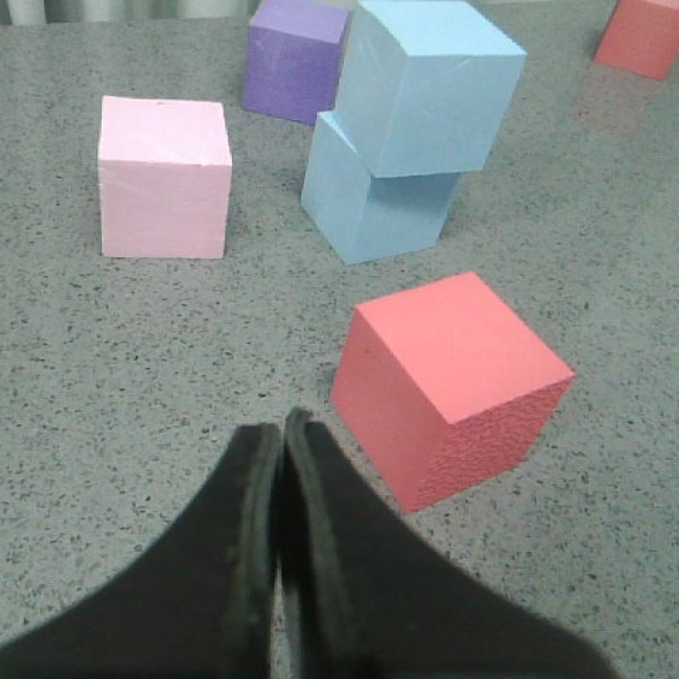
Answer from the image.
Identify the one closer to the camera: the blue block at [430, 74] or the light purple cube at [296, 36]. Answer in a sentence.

Between the blue block at [430, 74] and the light purple cube at [296, 36], the one more in the foreground is the blue block.

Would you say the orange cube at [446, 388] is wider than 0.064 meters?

yes

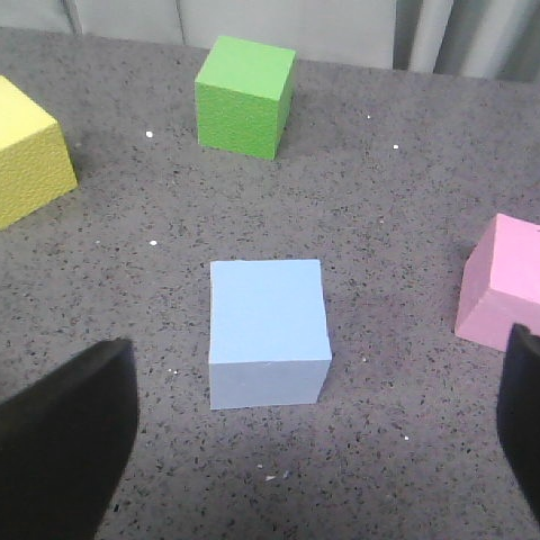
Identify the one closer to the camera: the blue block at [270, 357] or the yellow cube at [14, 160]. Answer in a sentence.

Between the blue block at [270, 357] and the yellow cube at [14, 160], the one more in the foreground is the blue block.

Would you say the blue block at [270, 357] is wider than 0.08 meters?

no

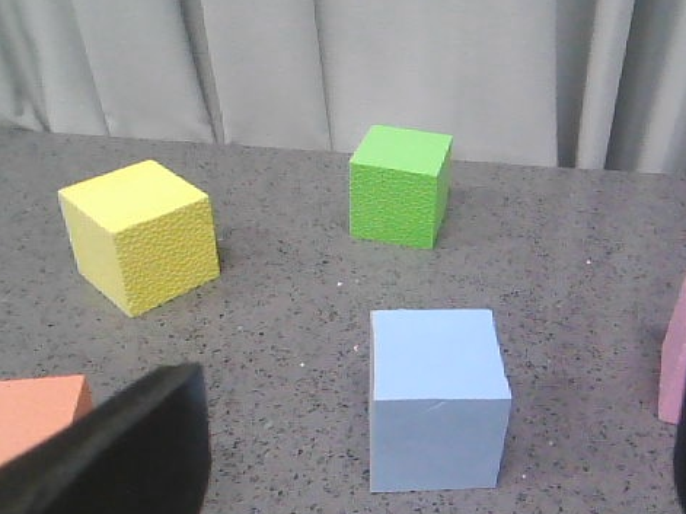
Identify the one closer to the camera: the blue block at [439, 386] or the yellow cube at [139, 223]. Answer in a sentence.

Between the blue block at [439, 386] and the yellow cube at [139, 223], the one more in the foreground is the blue block.

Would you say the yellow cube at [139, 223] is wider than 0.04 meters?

yes

